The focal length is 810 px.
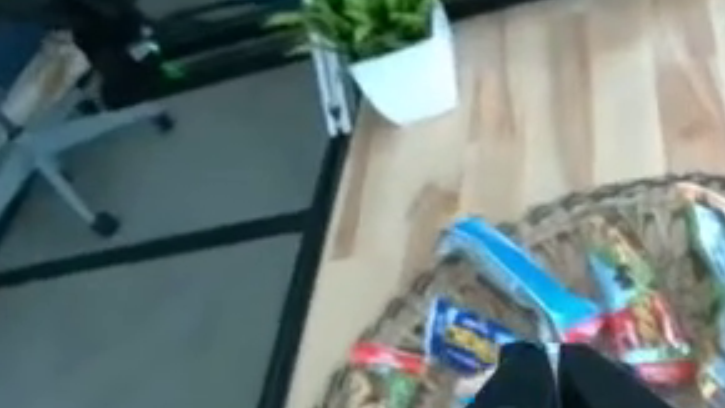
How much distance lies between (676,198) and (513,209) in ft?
0.337

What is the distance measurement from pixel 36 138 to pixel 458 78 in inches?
76.73

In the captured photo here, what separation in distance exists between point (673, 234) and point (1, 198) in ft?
7.249

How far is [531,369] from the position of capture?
0.305 ft

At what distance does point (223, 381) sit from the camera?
1653 millimetres

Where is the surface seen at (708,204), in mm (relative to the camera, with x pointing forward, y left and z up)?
(412, -185, 1)

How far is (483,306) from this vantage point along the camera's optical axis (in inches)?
17.29

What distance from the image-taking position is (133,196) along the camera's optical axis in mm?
2241

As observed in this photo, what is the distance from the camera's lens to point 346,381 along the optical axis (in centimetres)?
45.0

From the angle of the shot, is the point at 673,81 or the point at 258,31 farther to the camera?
the point at 258,31

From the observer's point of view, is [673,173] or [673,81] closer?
[673,173]

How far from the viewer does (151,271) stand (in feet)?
6.542

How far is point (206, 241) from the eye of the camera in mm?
1986

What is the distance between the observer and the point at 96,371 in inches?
72.38

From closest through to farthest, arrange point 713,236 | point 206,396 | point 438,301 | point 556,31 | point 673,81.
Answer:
point 713,236
point 438,301
point 673,81
point 556,31
point 206,396

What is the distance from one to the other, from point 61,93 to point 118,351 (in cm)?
109.6

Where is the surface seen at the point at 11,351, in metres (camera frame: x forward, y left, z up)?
(2.019, 0.805, -0.348)

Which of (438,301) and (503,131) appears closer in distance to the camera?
(438,301)

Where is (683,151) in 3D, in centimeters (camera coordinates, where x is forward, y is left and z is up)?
(47.7, -19.7, 3.3)

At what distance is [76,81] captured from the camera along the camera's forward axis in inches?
107.60

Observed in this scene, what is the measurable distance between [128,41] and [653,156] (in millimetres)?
494

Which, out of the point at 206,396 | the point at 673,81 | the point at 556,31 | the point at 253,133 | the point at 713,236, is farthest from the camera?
the point at 253,133

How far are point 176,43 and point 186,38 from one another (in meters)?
0.010
